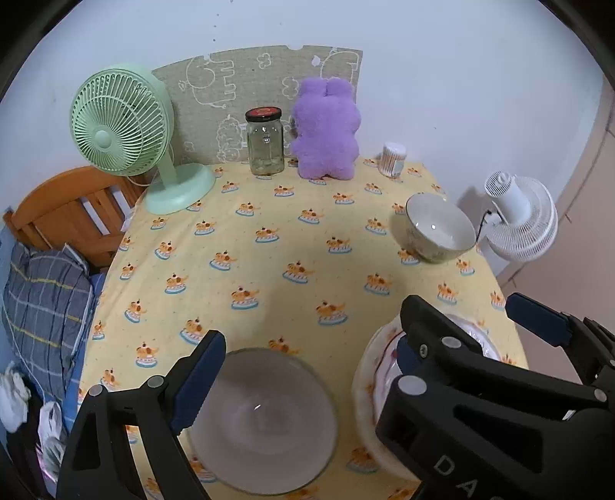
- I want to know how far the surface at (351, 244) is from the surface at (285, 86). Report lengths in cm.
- roughly 36 cm
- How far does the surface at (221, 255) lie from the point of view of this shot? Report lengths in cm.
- roughly 34 cm
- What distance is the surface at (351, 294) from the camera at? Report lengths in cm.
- roughly 31 cm
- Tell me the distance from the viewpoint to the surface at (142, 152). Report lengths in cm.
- roughly 26 cm
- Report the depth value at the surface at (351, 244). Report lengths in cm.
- roughly 36 cm
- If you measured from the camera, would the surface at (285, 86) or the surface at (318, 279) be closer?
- the surface at (318, 279)
